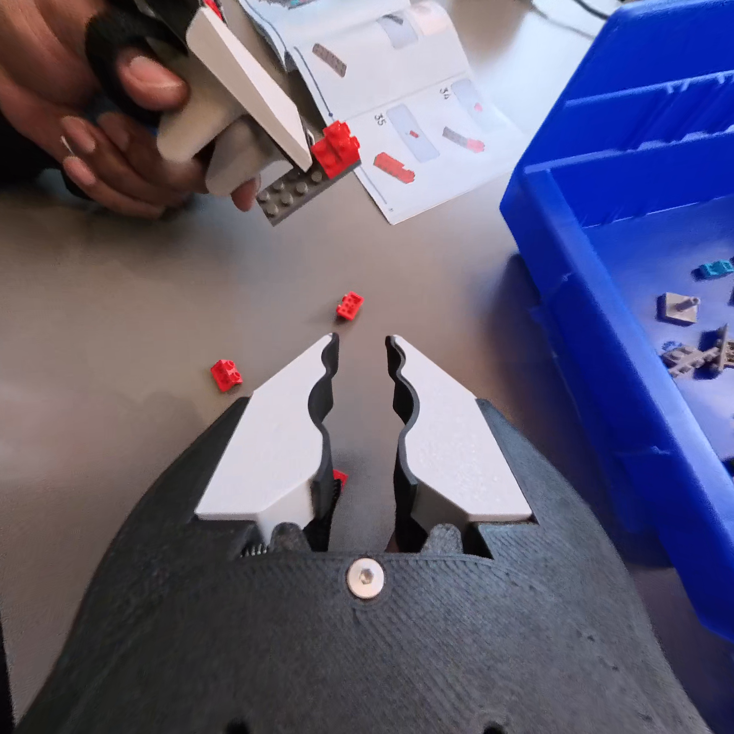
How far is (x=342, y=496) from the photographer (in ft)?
0.51

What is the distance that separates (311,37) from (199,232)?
8.08 inches

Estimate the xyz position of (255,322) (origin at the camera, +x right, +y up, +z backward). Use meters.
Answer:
(-0.068, 0.027, -0.188)

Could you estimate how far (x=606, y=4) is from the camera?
0.920ft

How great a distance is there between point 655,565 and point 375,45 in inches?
14.69

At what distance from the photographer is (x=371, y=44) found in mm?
237

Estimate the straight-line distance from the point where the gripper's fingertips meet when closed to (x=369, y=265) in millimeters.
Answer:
69

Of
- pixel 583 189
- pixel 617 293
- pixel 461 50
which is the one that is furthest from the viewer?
pixel 461 50

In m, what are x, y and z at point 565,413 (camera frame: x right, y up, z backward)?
(0.107, -0.025, -0.165)

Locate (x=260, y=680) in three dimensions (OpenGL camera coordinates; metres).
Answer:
(-0.014, -0.041, -0.040)

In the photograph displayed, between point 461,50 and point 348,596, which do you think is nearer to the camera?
point 348,596

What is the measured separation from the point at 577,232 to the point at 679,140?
82 mm

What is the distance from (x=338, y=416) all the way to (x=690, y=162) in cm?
23.6

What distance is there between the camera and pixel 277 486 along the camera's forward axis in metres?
0.07

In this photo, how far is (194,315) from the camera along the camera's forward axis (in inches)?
7.52

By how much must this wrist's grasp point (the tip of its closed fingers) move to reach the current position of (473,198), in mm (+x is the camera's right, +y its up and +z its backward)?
(75, 103, -61)

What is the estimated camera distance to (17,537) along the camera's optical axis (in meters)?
0.15

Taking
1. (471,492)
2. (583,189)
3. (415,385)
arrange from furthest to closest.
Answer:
(583,189) → (415,385) → (471,492)

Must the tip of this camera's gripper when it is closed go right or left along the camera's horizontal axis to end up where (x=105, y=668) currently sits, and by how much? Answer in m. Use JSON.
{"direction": "left", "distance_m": 0.035}

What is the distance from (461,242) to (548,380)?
102 millimetres

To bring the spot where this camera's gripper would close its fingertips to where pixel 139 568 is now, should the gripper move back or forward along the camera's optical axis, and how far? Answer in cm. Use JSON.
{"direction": "back", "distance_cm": 9.9}

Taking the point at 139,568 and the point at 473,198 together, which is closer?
the point at 139,568

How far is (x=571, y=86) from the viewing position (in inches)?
4.84

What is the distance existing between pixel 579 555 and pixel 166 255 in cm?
25.4

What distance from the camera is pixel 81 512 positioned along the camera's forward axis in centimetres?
15.6

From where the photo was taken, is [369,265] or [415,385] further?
[369,265]

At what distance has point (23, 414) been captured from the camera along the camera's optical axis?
0.17 metres
